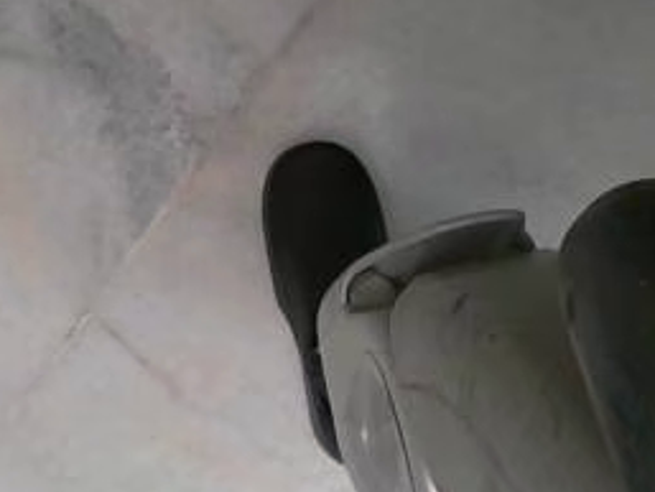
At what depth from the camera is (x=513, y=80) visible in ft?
1.867

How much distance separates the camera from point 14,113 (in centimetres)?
55.2

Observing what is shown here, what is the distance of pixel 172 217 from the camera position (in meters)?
0.569

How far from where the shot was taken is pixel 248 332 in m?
0.582

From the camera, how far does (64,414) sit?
0.580 meters

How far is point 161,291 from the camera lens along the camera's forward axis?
0.575 m

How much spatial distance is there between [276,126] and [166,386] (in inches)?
6.23

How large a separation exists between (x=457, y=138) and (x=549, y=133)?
0.048 meters

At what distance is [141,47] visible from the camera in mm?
553

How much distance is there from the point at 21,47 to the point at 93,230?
0.109 meters

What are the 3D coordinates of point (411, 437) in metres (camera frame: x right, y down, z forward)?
(0.018, 0.043, 0.241)

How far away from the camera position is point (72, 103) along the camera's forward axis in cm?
55.4

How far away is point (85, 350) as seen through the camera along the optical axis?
1.890 ft

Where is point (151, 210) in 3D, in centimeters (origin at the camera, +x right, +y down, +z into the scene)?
(-9.8, -2.0, 56.8)

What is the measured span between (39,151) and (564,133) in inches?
11.16

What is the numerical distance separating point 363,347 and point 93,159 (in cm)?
29.3

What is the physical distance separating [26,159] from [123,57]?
0.078 metres

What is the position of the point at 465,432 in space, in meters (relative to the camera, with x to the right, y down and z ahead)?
(0.025, 0.035, 0.204)
